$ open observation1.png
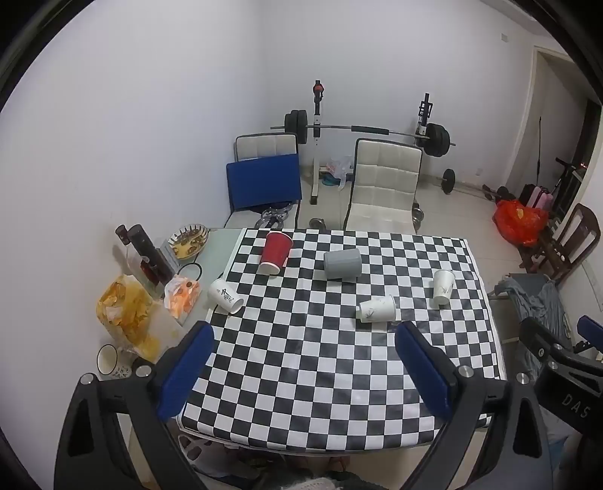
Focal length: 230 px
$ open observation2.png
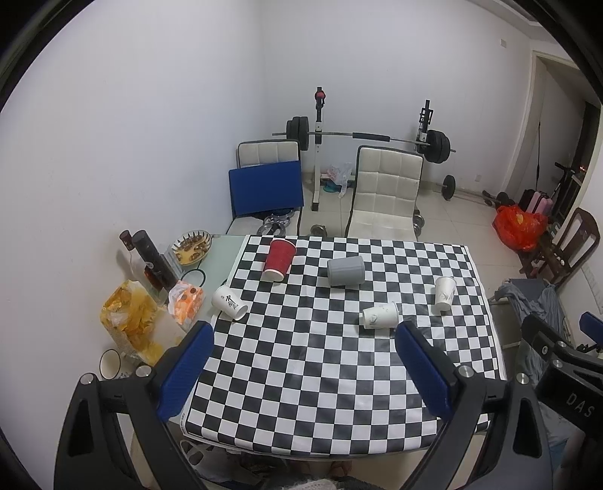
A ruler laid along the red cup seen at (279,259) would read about 13.6 centimetres.
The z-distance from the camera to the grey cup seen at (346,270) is 65.4 centimetres.
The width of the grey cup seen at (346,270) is 11.1 centimetres.
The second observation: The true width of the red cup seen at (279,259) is 7.7 centimetres.
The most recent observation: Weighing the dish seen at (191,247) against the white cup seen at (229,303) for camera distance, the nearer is the white cup.
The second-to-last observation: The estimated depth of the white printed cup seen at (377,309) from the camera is 55.9 centimetres.
